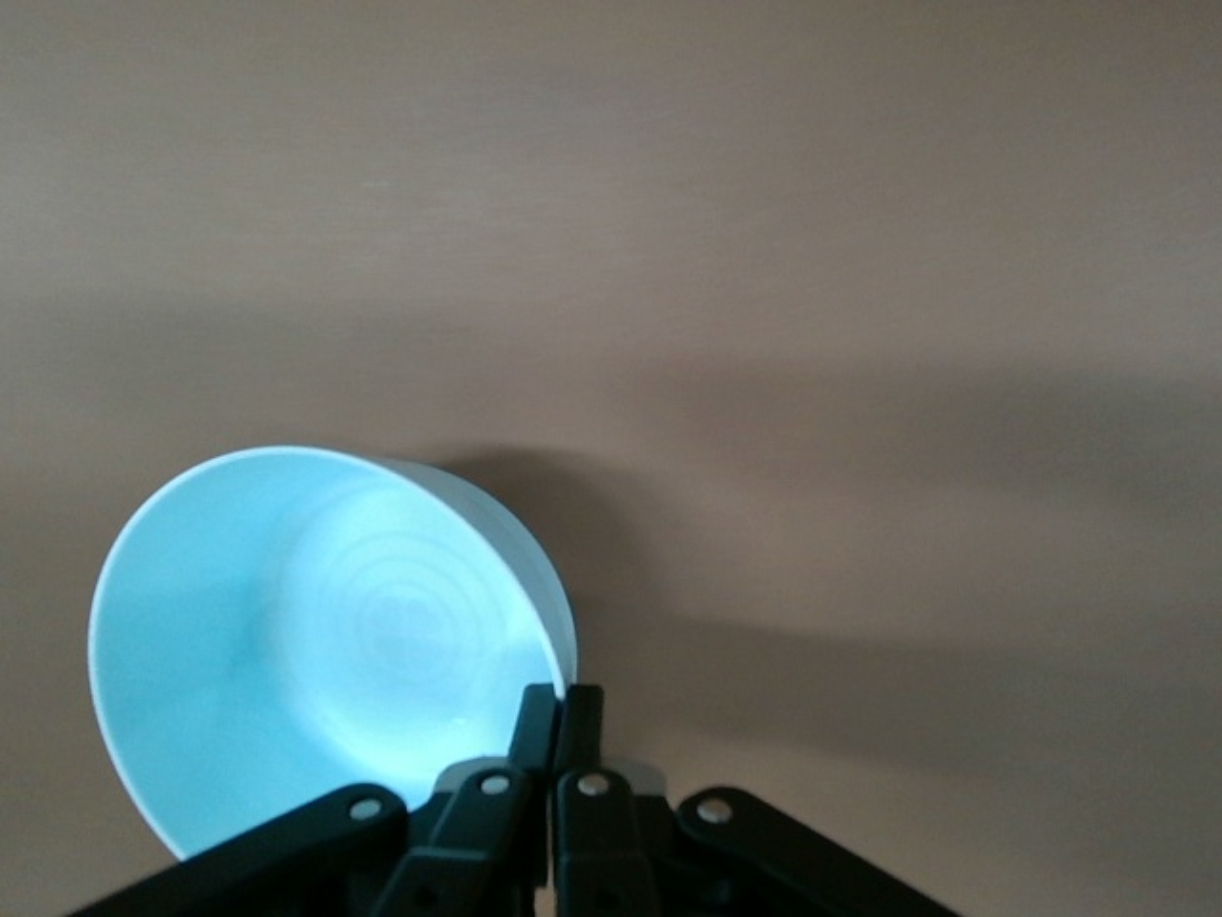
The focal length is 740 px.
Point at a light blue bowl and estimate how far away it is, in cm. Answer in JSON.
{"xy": [319, 619], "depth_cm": 20.1}
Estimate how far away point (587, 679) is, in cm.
21.4
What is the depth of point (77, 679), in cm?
25.2
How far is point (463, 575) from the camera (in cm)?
19.5
